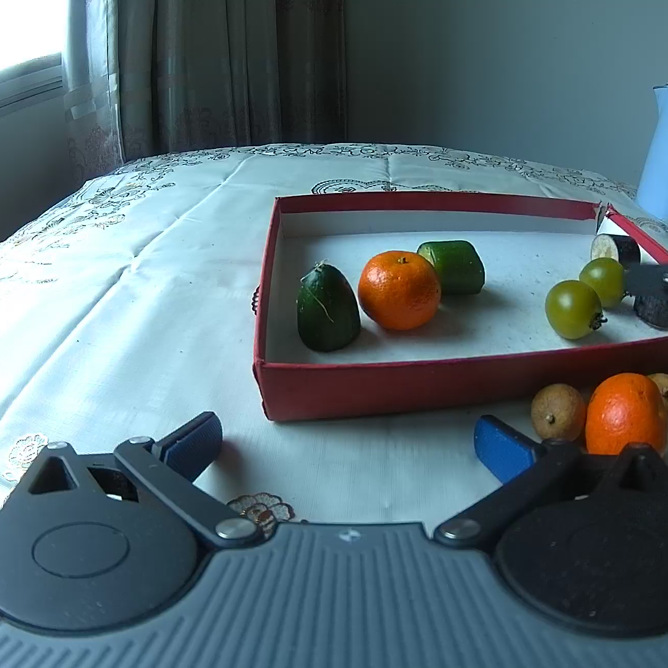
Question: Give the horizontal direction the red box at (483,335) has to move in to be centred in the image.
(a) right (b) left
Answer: (b)

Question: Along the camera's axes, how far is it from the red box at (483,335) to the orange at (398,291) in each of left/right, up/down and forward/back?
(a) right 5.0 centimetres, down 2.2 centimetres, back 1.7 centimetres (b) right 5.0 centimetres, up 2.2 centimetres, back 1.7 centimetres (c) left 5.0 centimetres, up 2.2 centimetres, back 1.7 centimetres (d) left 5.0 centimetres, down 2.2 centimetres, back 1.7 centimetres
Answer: (c)

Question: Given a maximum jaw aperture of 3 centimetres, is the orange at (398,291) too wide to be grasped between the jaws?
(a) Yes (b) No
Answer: (a)

